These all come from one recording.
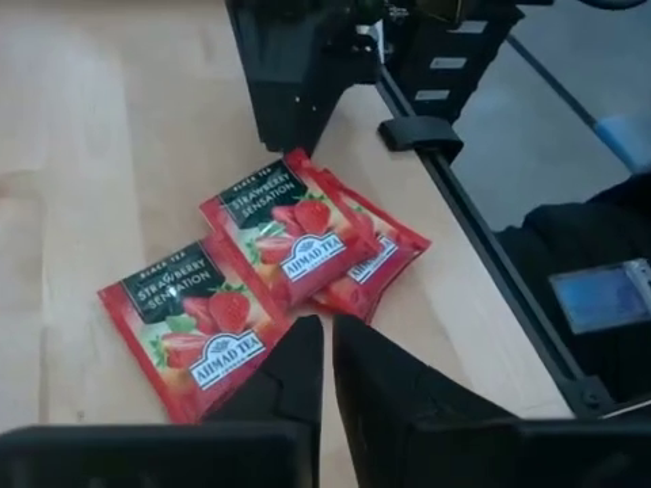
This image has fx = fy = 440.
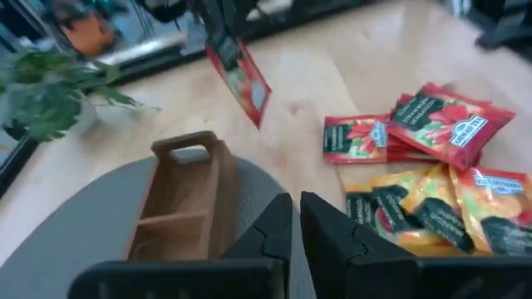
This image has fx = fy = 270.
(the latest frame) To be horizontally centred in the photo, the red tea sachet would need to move left.
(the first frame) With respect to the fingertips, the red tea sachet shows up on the left side of the frame.
